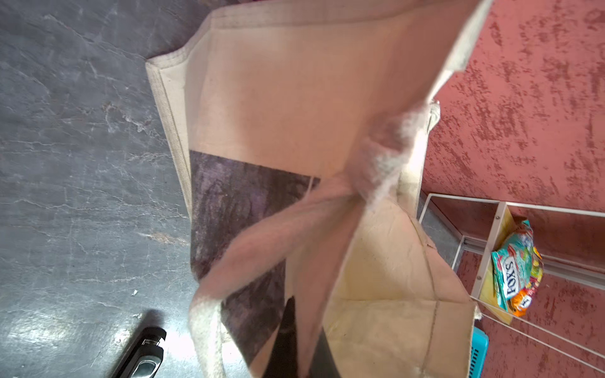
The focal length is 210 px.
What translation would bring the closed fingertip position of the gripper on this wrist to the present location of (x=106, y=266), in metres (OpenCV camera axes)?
(-0.216, 0.031, 0.144)

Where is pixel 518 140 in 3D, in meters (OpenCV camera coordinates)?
(0.315, -0.063, 0.306)

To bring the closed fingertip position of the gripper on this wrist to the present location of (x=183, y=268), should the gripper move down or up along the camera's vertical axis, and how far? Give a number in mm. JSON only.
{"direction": "down", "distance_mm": 48}

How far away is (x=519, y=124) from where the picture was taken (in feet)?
0.925

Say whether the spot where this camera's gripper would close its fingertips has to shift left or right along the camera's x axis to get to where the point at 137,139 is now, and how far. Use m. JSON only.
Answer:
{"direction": "left", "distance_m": 0.185}

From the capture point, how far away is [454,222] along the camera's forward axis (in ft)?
2.251

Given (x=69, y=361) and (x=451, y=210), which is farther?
(x=451, y=210)

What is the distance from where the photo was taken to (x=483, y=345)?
2.166 feet

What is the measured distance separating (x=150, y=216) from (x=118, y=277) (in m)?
0.072

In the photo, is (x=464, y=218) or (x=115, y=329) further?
(x=464, y=218)

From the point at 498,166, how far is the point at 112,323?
0.604 m

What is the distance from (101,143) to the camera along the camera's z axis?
0.744 ft

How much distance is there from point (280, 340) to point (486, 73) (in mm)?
332

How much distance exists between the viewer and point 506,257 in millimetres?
422

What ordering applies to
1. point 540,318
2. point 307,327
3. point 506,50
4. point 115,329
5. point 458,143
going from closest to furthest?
1. point 307,327
2. point 506,50
3. point 115,329
4. point 458,143
5. point 540,318

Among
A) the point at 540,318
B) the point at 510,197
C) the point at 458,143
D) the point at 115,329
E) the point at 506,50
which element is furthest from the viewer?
the point at 540,318

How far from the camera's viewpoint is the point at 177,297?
0.279 metres

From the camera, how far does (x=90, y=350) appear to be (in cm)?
23.7

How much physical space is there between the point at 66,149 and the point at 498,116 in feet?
1.678

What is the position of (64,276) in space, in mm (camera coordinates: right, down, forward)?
(-245, 86, 221)

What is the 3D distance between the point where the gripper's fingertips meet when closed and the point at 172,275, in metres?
0.249

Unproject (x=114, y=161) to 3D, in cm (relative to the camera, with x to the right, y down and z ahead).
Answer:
(-20.4, -2.7, 23.4)

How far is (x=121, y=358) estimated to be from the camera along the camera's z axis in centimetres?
25.2

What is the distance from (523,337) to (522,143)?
661 millimetres

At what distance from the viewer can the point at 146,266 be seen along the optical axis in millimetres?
258

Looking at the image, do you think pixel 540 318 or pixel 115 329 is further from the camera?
pixel 540 318

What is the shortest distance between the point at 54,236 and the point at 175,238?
107mm
